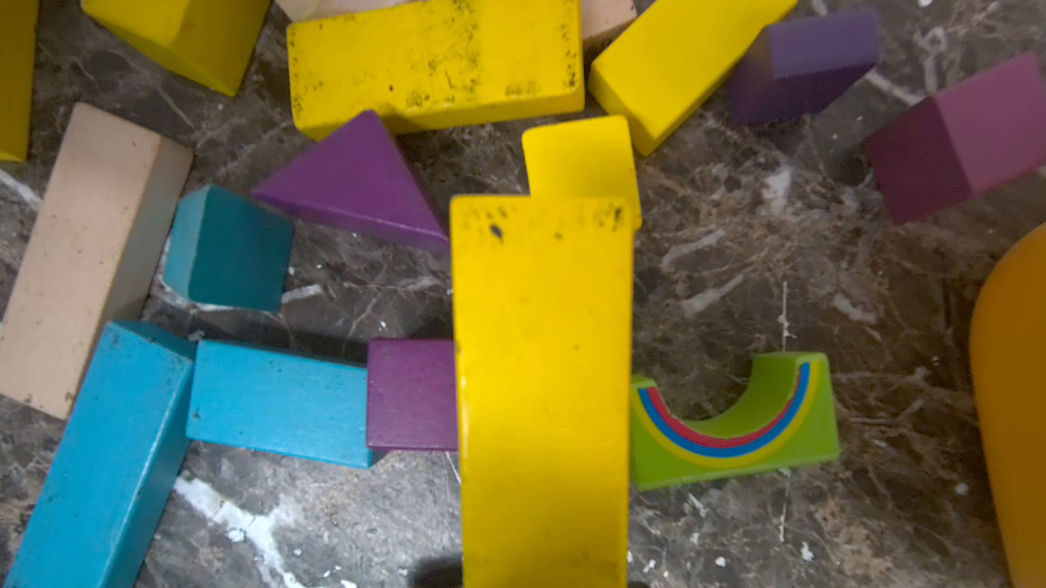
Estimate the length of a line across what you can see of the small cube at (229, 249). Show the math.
Physical size ≈ 2.9 cm
Endpoints: (219, 304), (240, 196)
Size in pixels = √((240 - 219)² + (304 - 196)²) = 110 px
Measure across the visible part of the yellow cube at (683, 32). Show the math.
Physical size ≈ 3.1 cm
Endpoints: (654, 3), (726, 77)
Size in pixels = √((726 - 654)² + (77 - 3)²) = 103 px
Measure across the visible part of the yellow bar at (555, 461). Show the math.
Physical size ≈ 2.8 cm
Endpoints: (461, 461), (627, 461)
Size in pixels = 627 - 461 = 166 px
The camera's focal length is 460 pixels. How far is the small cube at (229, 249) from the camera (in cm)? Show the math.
Depth = focal length × physical size / size in pixels = 460 × 2.9 / 110 = 12.1 cm
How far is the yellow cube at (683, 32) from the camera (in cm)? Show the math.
Depth = focal length × physical size / size in pixels = 460 × 3.1 / 103 = 13.8 cm
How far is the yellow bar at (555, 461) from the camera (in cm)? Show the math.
Depth = focal length × physical size / size in pixels = 460 × 2.8 / 166 = 7.8 cm
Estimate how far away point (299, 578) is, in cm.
15.8
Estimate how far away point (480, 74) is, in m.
0.13
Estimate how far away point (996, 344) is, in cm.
13.8
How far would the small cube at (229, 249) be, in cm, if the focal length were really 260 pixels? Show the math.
Depth = focal length × physical size / size in pixels = 260 × 2.9 / 110 = 6.9 cm
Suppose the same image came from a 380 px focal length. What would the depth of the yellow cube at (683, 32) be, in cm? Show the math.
Depth = focal length × physical size / size in pixels = 380 × 3.1 / 103 = 11.4 cm
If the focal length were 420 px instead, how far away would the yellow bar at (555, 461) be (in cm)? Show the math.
Depth = focal length × physical size / size in pixels = 420 × 2.8 / 166 = 7.1 cm
